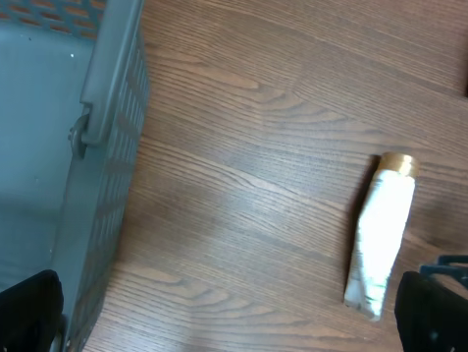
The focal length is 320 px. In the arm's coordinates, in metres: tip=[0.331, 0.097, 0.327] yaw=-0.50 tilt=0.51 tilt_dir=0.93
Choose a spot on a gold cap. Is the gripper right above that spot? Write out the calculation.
Gold cap: at (395, 161)
Going straight down, the gripper lands at: (202, 212)
Offset right in the image: about 0.257 m
Offset up in the image: about 0.071 m
Image right, in the arm's axes = (cos(yaw), sin(yaw)) = (cos(-0.50), sin(-0.50)) = (0.878, -0.479)
Image up, in the arm's axes = (-sin(yaw), cos(yaw)) = (0.479, 0.878)
Move = offset right * image right + offset up * image up = 0.257 * (0.878, -0.479) + 0.071 * (0.479, 0.878) = (0.260, -0.061) m
Goal = tip + move = (0.331, 0.097) + (0.260, -0.061) = (0.591, 0.036) m
Distance to move = sqrt(0.260^2 + (-0.061)^2) = 0.267 m
Lined up (within 0.02 m)? 0.267 >= 0.02, so no
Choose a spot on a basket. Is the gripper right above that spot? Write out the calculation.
Basket: at (29, 82)
Going straight down, the gripper lands at: (202, 212)
Offset right in the image: about -0.224 m
Offset up in the image: about 0.164 m
Image right, in the arm's axes = (cos(yaw), sin(yaw)) = (cos(-0.50), sin(-0.50)) = (0.878, -0.479)
Image up, in the arm's axes = (-sin(yaw), cos(yaw)) = (0.479, 0.878)
Move = offset right * image right + offset up * image up = -0.224 * (0.878, -0.479) + 0.164 * (0.479, 0.878) = (-0.118, 0.251) m
Goal = tip + move = (0.331, 0.097) + (-0.118, 0.251) = (0.213, 0.348) m
Distance to move = sqrt((-0.118)^2 + 0.251^2) = 0.277 m
Lined up (within 0.02 m)? 0.277 >= 0.02, so no
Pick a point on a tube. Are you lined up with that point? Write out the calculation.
Tube: at (385, 210)
Going straight down, the gripper lands at: (202, 212)
Offset right in the image: about 0.234 m
Offset up in the image: about 0.006 m
Image right, in the arm's axes = (cos(yaw), sin(yaw)) = (cos(-0.50), sin(-0.50)) = (0.878, -0.479)
Image up, in the arm's axes = (-sin(yaw), cos(yaw)) = (0.479, 0.878)
Move = offset right * image right + offset up * image up = 0.234 * (0.878, -0.479) + 0.006 * (0.479, 0.878) = (0.208, -0.107) m
Goal = tip + move = (0.331, 0.097) + (0.208, -0.107) = (0.539, -0.010) m
Distance to move = sqrt(0.208^2 + (-0.107)^2) = 0.234 m
Lined up (within 0.02 m)? 0.234 >= 0.02, so no
